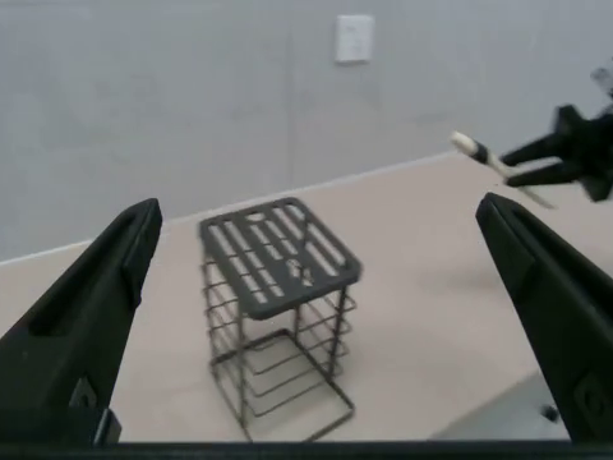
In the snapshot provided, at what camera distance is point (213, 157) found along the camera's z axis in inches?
31.07

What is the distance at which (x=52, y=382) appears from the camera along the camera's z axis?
2.62 inches

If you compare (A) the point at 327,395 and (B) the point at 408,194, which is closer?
(A) the point at 327,395

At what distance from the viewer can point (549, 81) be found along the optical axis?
1.179 metres

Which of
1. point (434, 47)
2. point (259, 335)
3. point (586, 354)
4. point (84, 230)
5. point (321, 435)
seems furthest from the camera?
point (434, 47)

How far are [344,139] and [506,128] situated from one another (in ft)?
1.954

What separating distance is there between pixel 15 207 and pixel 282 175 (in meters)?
0.492

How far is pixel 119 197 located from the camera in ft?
2.390

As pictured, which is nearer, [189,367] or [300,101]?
[189,367]

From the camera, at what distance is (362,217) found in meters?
0.864

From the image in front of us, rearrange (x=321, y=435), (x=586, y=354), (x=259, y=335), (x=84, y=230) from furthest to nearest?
(x=84, y=230), (x=259, y=335), (x=321, y=435), (x=586, y=354)

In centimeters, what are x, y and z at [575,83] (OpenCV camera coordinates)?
(75.7, -41.3, 118.7)

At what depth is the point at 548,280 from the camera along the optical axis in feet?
0.315

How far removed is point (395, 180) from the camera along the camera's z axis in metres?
1.032

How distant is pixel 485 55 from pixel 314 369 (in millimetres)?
919

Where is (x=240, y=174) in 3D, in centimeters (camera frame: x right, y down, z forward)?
(-13.6, -11.2, 83.5)

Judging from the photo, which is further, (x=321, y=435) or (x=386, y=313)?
(x=386, y=313)

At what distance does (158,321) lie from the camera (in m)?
0.580

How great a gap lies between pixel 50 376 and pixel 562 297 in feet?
0.335

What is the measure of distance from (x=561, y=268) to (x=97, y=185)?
0.742 meters

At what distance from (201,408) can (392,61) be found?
782 millimetres

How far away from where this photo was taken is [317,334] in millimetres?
570

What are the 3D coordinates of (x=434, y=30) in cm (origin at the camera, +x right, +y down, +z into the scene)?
(28.1, -44.1, 92.2)
